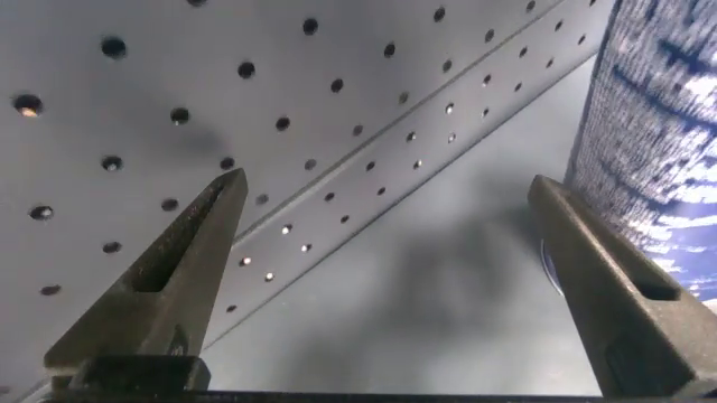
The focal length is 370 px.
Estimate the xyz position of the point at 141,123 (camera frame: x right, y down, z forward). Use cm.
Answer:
(-6.4, -2.4, 10.7)

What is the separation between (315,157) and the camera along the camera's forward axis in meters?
0.152

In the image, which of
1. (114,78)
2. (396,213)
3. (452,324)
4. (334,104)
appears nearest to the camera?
(114,78)

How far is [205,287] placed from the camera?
9.7cm

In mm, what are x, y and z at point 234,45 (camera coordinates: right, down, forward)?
(-37, -47, 107)

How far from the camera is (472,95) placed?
0.183m

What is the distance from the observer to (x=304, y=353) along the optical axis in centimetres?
18.2

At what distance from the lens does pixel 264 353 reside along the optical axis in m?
0.187

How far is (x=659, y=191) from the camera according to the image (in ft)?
0.277

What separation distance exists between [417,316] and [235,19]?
0.143 m

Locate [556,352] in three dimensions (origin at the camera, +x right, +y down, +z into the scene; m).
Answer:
(0.082, 0.062, 0.156)

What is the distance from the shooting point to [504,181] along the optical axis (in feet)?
0.658

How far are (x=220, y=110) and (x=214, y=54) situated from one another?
1.8cm

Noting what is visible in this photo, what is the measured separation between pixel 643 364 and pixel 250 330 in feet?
0.558

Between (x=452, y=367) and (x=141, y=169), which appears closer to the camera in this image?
(x=141, y=169)

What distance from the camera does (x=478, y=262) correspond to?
0.600 ft

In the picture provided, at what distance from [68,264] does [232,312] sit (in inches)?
3.20

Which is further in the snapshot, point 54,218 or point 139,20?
point 54,218

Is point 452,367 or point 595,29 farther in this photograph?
point 595,29

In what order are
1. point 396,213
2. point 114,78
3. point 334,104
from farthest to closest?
1. point 396,213
2. point 334,104
3. point 114,78

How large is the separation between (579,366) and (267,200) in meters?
0.146

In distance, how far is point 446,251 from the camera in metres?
0.190

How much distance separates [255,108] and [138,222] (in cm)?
5.7
